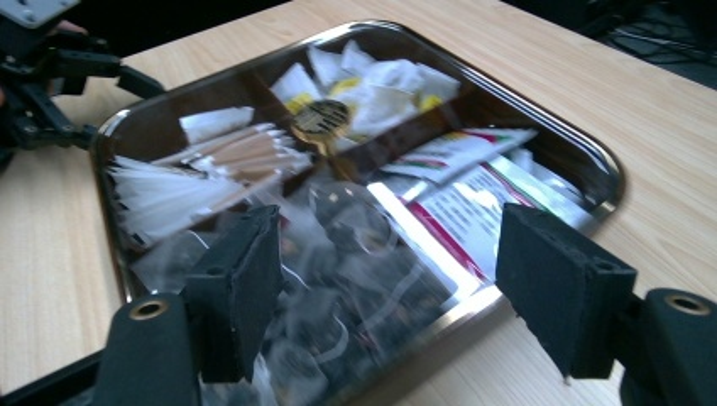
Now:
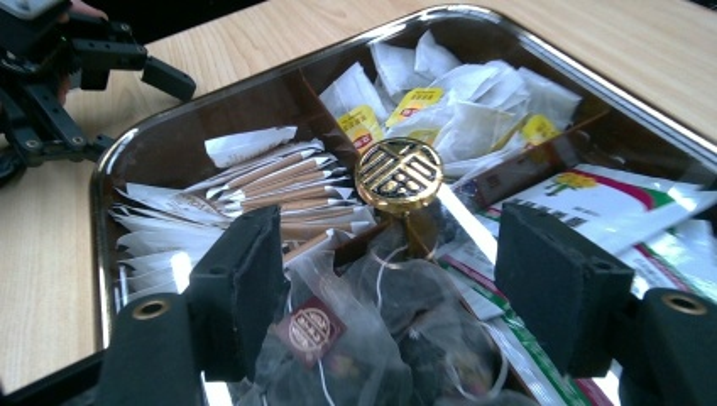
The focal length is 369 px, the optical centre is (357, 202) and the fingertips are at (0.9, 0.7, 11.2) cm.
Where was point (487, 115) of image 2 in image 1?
[392, 94]
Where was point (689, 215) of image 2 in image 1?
[516, 144]
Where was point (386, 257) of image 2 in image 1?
[319, 183]
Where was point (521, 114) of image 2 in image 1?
[418, 93]
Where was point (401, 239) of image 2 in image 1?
[330, 172]
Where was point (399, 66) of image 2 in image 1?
[331, 65]
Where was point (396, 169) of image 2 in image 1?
[321, 119]
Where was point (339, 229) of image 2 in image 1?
[284, 168]
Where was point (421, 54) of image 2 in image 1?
[347, 56]
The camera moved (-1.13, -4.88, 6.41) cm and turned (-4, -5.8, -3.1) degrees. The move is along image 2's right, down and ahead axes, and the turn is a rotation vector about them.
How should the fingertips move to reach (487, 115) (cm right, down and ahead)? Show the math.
In image 1: (392, 94)
Lens distortion: small
Corrected for the turn = (392, 94) rotated by (4, 5.8, 3.1) degrees = (438, 67)
Shift in x = 438 - 487 = -49 px
Pixels from centre = 438 - 357 = 81 px
Depth = (focal length * move right - pixels from centre * move ahead) / shift = (369 * (-1.13) - 81 * 6.41) / (-49) = (-416.97 - 519.21) / (-49) = -936.18 / (-49) = 19.1 cm
Right of the camera = (x - centre x) * depth / focal length = (487 - 357) * 19.1 / 369 = 6.7 cm
Down from the camera = (y - centre y) * depth / focal length = (115 - 202) * 19.1 / 369 = -4.5 cm
From the fingertips = (right, down, depth) - fingertips = (6.7, -4.5, 19.1) - (0.9, 0.7, 11.2) = (5.8, -5.2, 7.9) cm
Is that point where the fingertips would close? no
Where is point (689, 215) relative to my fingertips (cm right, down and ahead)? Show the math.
In image 1: (516, 144)
Lens distortion: small
Corrected for the turn = (516, 144) rotated by (4, 5.8, 3.1) degrees = (569, 124)
Shift in x = 569 - 689 = -120 px
Pixels from centre = 569 - 357 = 212 px
Depth = (focal length * move right - pixels from centre * move ahead) / shift = (369 * (-1.13) - 212 * 6.41) / (-120) = (-416.97 - 1358.92) / (-120) = -1775.89 / (-120) = 14.8 cm
Right of the camera = (x - centre x) * depth / focal length = (689 - 357) * 14.8 / 369 = 13.3 cm
Down from the camera = (y - centre y) * depth / focal length = (215 - 202) * 14.8 / 369 = 0.5 cm
From the fingertips = (right, down, depth) - fingertips = (13.3, 0.5, 14.8) - (0.9, 0.7, 11.2) = (12.4, -0.2, 3.6) cm
Is that point where the fingertips would close? no
